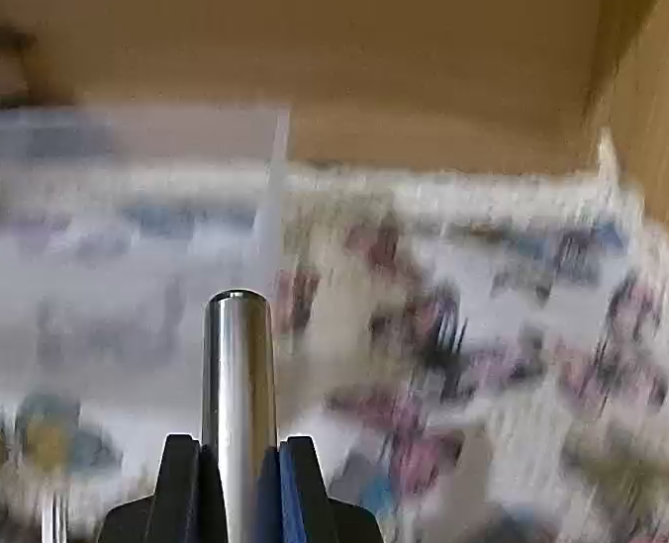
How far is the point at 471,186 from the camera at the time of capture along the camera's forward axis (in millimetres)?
395

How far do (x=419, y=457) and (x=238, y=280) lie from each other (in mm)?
97

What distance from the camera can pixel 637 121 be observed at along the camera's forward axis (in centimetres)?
35.0

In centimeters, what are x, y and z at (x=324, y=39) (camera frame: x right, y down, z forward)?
(-0.3, -16.6, 41.6)

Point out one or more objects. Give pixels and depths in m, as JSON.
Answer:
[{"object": "cloth", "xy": [594, 444], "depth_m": 0.213}, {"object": "shiny metal cylinder", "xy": [238, 444], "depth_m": 0.106}]

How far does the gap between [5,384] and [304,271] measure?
16.0cm

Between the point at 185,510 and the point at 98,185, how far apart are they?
0.339m

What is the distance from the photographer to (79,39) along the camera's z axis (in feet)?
1.333

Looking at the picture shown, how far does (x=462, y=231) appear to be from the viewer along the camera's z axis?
37.0 centimetres

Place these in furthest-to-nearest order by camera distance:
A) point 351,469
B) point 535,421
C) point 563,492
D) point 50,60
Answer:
point 50,60 > point 535,421 > point 351,469 > point 563,492

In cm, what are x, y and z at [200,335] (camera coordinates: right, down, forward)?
(-4.5, 2.2, 20.1)

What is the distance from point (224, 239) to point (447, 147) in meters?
0.203

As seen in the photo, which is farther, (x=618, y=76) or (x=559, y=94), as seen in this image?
(x=559, y=94)

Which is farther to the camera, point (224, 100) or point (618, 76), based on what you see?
point (224, 100)

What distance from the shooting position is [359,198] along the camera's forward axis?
1.284 ft

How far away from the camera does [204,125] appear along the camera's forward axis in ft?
1.046

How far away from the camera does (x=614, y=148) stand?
0.352 metres

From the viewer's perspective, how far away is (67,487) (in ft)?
0.622
